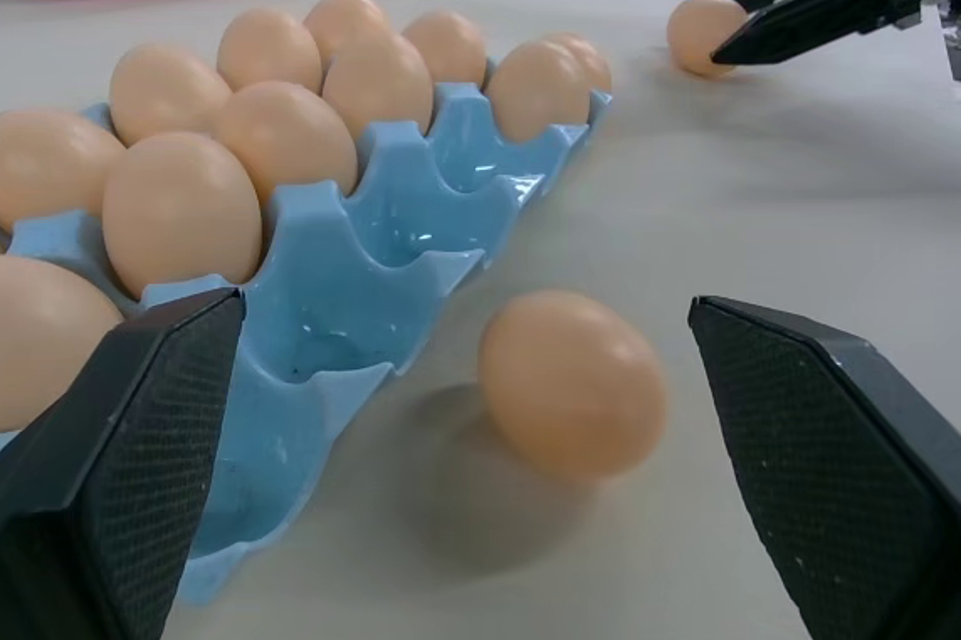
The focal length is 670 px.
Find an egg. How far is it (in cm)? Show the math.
Location: (570, 378)
Endpoints: (498, 312), (645, 458)
Apparent size = sqrt((645 - 498)**2 + (458 - 312)**2) = 207 px
Real size ~ 4.4 cm
Distance from the camera = focal length * real size / apparent size = 670 * 4.4 / 207 = 14.2 cm
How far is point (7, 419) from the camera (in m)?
0.12
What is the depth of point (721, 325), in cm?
9.5
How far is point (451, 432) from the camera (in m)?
0.16
